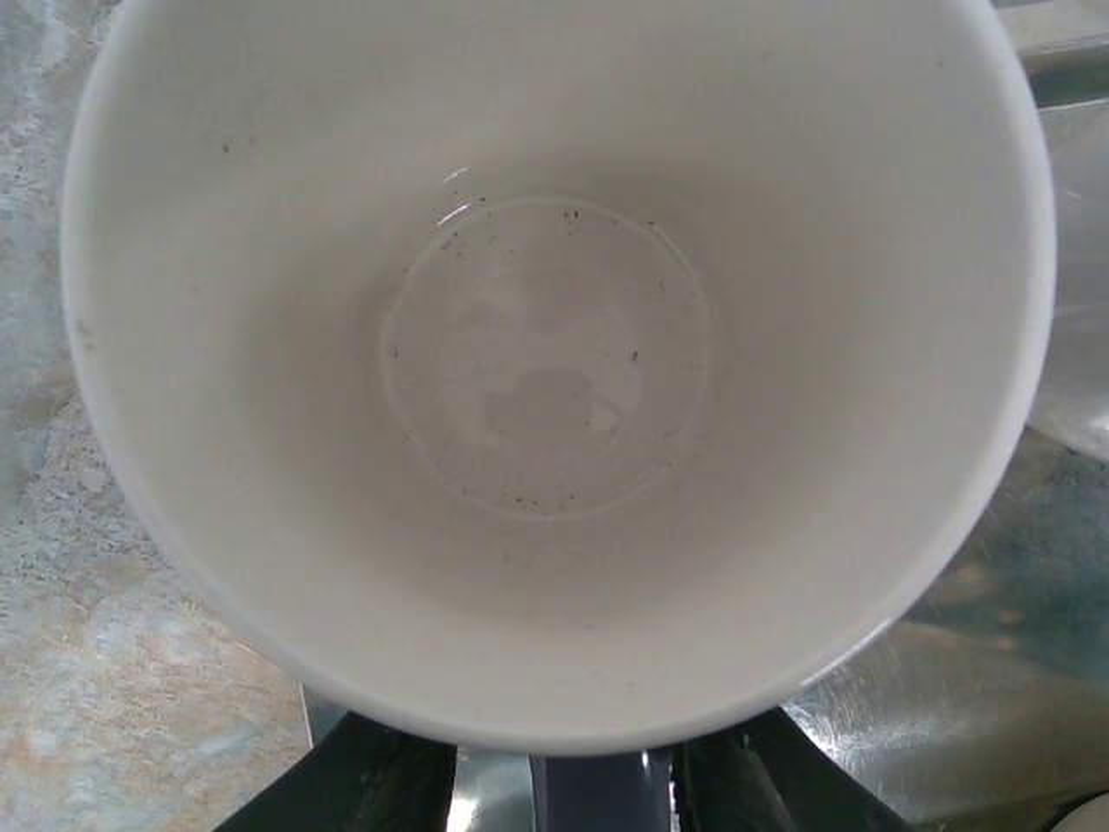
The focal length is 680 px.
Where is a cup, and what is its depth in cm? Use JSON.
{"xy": [555, 347], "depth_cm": 13.1}
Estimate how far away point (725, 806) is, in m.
0.065
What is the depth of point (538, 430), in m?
0.130
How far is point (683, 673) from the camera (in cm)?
6.1
